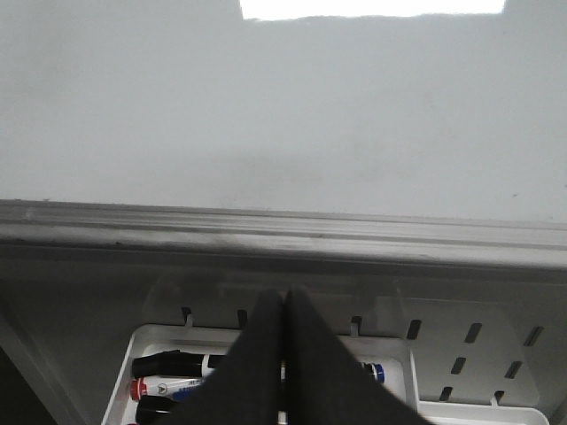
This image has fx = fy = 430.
Centering the claw on the marker seen at <175, 389> means moving it 7 centimeters left and 15 centimeters down.
The marker seen at <175, 389> lies ahead of the gripper tips, along the gripper axis, by 13 centimeters.
